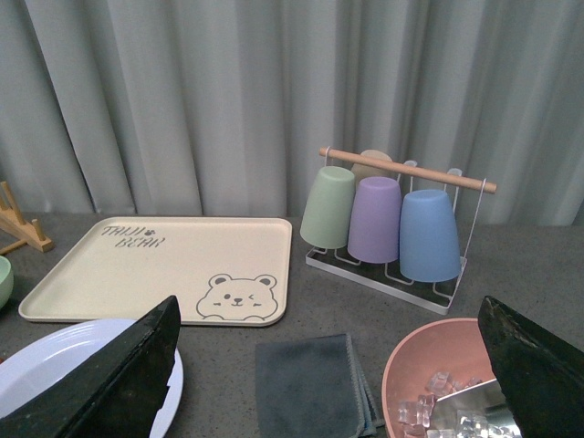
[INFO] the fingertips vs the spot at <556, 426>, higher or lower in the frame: Higher.
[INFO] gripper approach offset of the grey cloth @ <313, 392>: 17.1 centimeters.
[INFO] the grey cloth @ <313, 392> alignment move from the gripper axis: 1.4 centimeters to the right and 28.4 centimeters down.
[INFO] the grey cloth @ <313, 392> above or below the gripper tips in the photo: Below.
